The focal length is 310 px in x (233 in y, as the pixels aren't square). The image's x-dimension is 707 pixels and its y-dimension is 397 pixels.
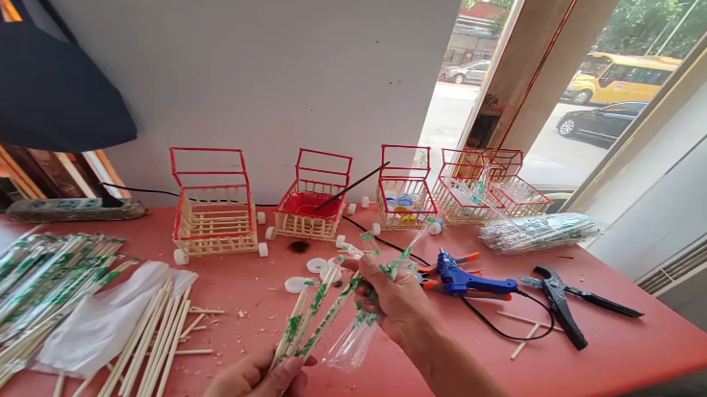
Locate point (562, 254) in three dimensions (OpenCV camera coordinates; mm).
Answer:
(422, 149, 565)

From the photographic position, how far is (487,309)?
410 millimetres

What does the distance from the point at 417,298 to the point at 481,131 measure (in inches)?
37.90

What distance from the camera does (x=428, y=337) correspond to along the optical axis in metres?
0.26

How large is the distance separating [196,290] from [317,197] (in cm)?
27.2

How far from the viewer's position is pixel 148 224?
58.0 cm

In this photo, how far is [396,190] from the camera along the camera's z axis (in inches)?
24.72

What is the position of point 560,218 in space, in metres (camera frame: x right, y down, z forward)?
(0.418, 0.053, 0.582)

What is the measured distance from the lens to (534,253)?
0.57 m

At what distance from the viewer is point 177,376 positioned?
11.79 inches

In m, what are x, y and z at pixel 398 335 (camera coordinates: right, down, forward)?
(0.046, 0.183, 0.278)

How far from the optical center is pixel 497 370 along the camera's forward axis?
31.5cm

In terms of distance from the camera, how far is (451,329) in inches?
14.72

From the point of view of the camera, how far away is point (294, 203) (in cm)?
57.1

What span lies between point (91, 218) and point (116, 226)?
1.71 inches

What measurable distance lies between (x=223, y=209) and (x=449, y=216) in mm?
421
